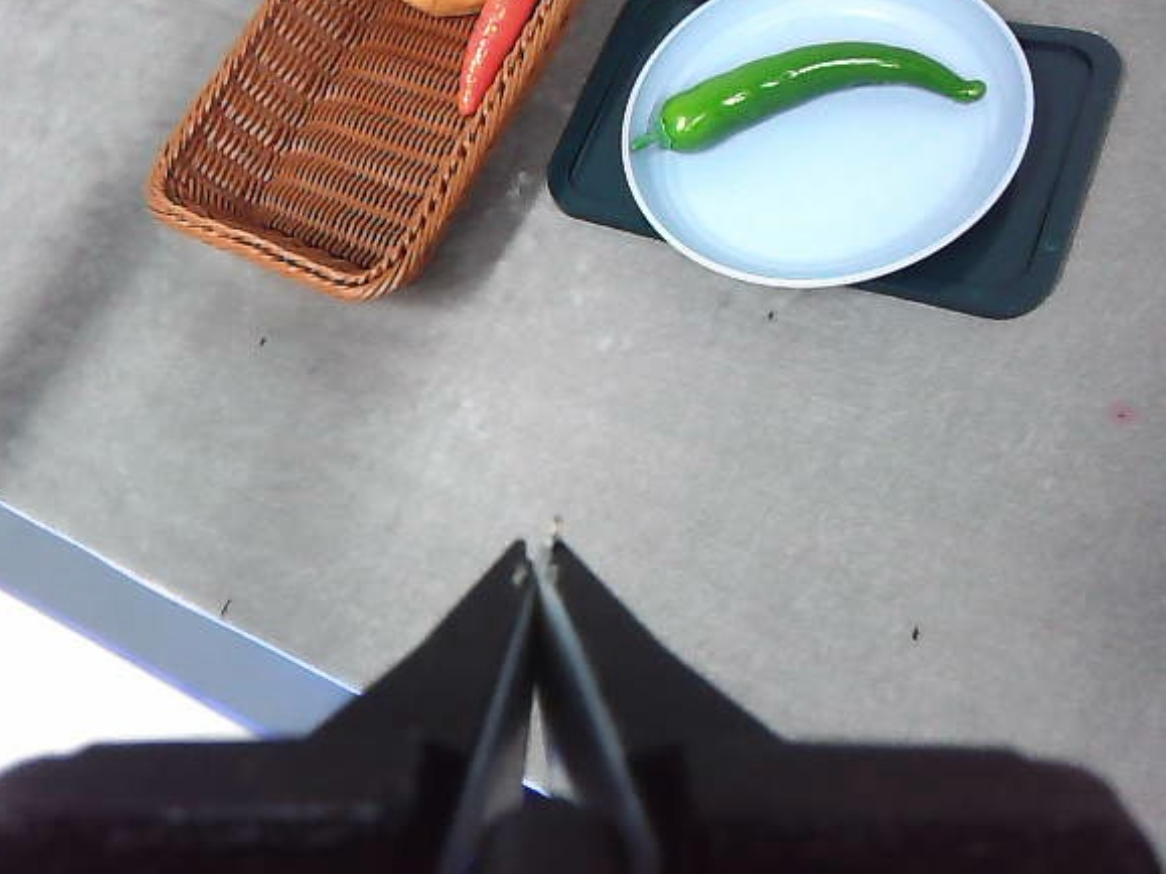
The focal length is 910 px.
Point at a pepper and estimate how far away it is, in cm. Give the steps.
Location: (808, 83)
Endpoints: (656, 116), (941, 64)
Span in the image = sqrt((941 - 656)^2 + (116 - 64)^2) = 290 px
Real span ≈ 14.4 cm
Distance from the camera = focal length * real span / span in the image = 910 * 14.4 / 290 = 45.2 cm
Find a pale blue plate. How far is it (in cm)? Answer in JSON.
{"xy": [824, 210], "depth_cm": 46.9}
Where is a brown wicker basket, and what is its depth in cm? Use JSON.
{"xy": [313, 150], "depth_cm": 57.9}
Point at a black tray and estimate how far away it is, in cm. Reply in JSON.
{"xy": [1064, 150], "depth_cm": 44.7}
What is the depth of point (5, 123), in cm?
69.9
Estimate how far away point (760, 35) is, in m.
0.504
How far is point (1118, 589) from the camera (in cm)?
37.8
